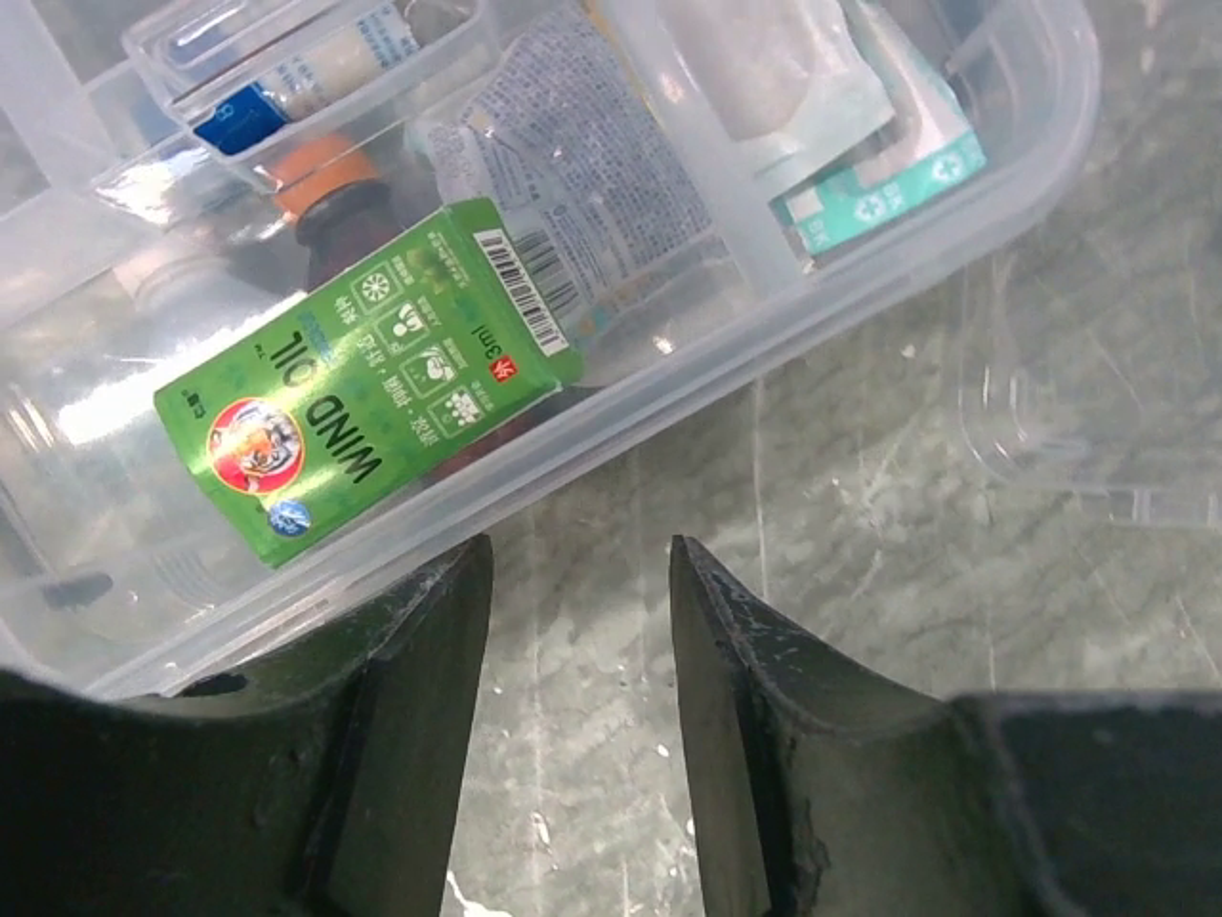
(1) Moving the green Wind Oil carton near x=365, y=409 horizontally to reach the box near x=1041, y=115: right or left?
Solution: right
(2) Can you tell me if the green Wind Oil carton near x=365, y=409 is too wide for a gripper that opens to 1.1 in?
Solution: yes
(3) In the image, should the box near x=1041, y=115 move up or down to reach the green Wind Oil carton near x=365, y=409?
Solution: down
